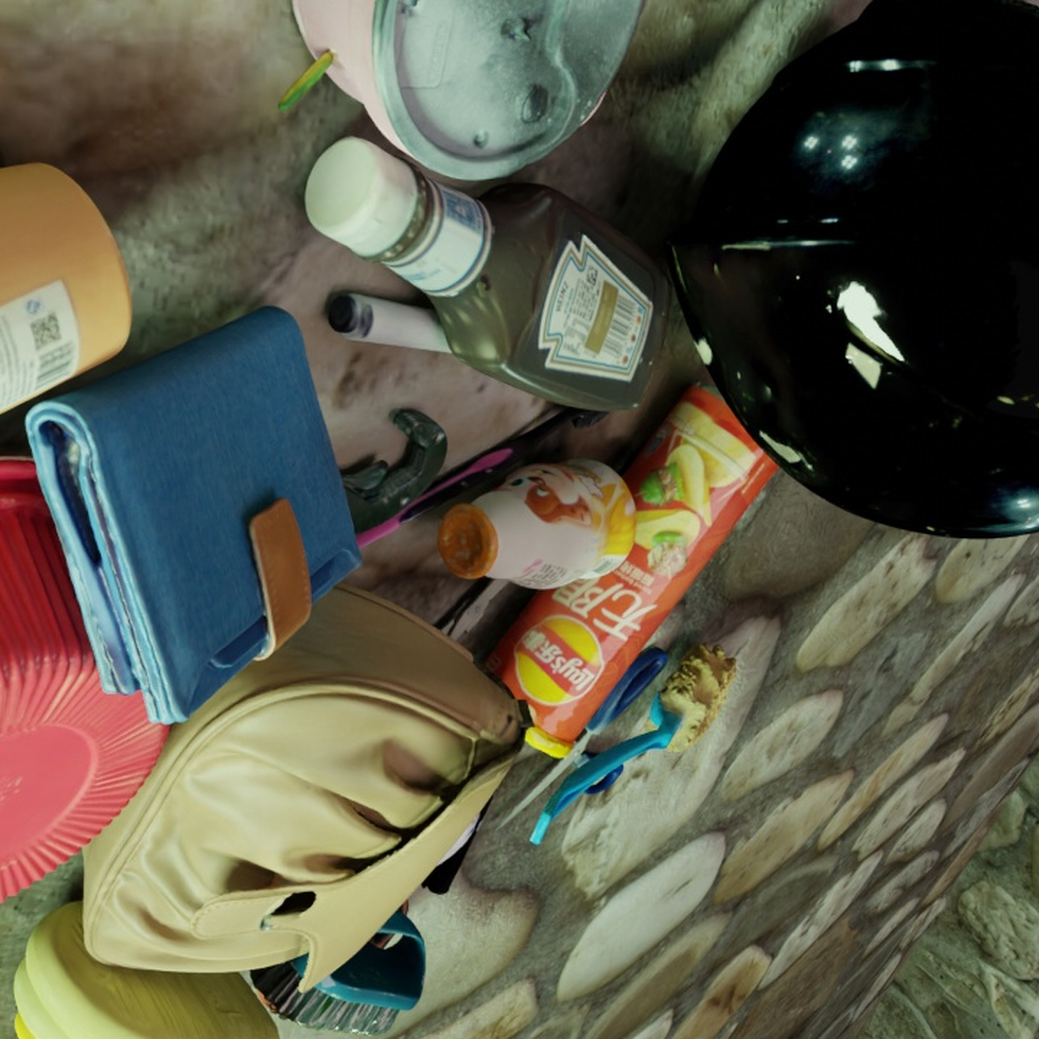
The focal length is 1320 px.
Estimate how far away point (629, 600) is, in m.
0.71
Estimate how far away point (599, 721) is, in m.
0.91
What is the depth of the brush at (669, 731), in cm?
89.0
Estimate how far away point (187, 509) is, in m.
0.42
